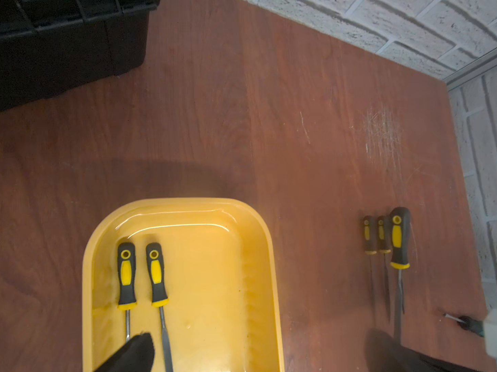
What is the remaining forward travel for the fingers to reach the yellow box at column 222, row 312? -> 13.5cm
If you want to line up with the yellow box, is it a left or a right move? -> left
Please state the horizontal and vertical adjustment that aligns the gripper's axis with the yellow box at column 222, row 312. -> 4.7cm to the left; 14.2cm down
